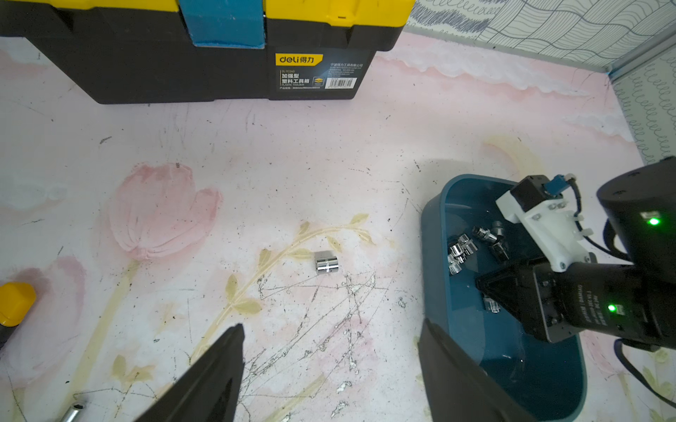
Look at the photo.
Operator: Please report the distance between the fingertips and the single short chrome socket. In cm, please. Don't guess: give "none" if it isn't shown.
Robot: 18.3
